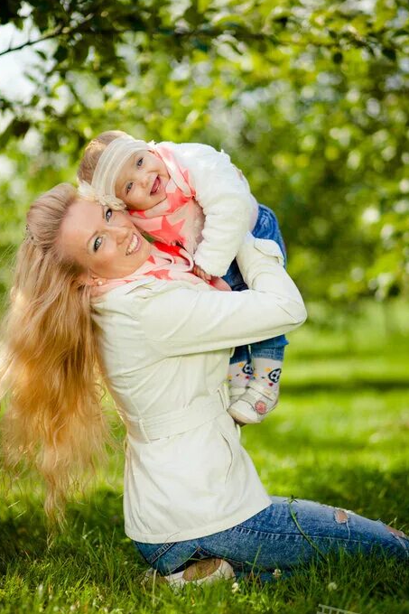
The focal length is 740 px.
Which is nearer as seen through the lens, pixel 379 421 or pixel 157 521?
pixel 157 521

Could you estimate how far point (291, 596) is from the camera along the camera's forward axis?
256cm

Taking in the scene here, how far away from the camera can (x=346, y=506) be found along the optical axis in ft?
12.9

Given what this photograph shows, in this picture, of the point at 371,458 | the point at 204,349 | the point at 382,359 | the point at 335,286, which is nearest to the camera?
the point at 204,349

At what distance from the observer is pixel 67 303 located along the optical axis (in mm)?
2695

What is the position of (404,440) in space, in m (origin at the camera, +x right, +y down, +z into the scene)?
(1.63, 1.08, 6.04)

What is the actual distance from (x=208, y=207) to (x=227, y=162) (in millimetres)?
211

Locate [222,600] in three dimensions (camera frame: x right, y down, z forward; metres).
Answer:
(0.06, 0.98, 2.48)

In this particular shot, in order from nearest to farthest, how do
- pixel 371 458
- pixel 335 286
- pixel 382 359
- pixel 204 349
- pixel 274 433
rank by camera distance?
pixel 204 349 → pixel 371 458 → pixel 274 433 → pixel 335 286 → pixel 382 359

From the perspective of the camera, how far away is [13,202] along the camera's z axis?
7.29 meters

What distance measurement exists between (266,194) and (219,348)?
5.91 m

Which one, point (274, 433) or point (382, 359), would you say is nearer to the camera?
point (274, 433)

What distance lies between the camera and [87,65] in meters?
4.04

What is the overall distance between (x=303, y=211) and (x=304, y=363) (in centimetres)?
650

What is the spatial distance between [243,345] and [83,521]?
145 cm

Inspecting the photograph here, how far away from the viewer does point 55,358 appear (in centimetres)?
276

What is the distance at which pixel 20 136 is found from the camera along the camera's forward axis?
13.0 ft

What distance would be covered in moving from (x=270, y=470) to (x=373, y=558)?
1.94 m

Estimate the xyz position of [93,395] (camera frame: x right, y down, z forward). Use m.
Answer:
(-0.44, 0.35, 2.92)

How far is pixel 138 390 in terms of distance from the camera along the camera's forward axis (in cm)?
268

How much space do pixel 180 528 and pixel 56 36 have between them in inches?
92.6

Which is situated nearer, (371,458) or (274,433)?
(371,458)

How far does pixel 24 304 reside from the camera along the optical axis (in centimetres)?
275
